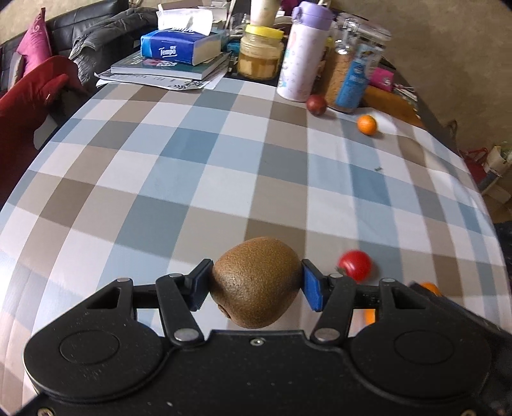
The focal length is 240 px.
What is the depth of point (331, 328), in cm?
6.2
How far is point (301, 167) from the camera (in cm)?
30.5
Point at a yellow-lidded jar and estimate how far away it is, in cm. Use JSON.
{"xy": [260, 57], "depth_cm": 39.3}
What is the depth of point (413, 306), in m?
0.073
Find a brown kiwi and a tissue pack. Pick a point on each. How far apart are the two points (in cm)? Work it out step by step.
Brown kiwi: pixel (256, 281), depth ≈ 12.1 cm
Tissue pack: pixel (179, 48), depth ≈ 38.2 cm
Gap across the image ≈ 39.1 cm
Depth gap = 38.2 - 12.1 = 26.1 cm
Straight-line distance = √(gap across the image² + depth gap²) = √(39.1² + 26.1²) = 47.0 cm
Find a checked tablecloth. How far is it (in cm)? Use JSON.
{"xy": [224, 166], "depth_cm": 28.4}
